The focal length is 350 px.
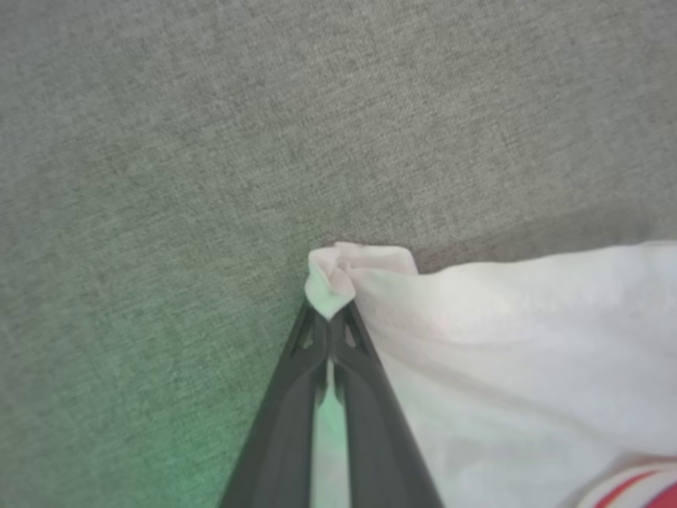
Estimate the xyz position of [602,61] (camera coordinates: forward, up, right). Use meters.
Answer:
(0.098, 0.058, 0.079)

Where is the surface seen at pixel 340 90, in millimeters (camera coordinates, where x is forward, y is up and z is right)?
(92, 45, 0)

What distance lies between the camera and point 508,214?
0.323 ft

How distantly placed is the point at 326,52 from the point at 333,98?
1.3 cm

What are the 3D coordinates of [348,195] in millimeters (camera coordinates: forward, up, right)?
(94, 16, 2)

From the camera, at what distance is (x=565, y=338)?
3.85 inches

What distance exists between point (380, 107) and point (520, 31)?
4.8 cm

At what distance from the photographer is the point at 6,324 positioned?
92 millimetres

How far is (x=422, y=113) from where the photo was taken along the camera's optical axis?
9.4cm

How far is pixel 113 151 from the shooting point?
0.089 meters

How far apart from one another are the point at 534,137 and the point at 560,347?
6.1 centimetres

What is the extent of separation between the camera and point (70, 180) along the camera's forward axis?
0.089 m

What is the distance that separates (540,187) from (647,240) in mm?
39

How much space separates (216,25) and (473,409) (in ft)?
0.420

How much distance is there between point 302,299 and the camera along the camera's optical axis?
0.314 feet

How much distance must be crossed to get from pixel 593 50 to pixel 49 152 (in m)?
0.159

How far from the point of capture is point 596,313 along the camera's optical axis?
9.8 centimetres

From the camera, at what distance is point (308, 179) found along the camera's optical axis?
0.093 metres
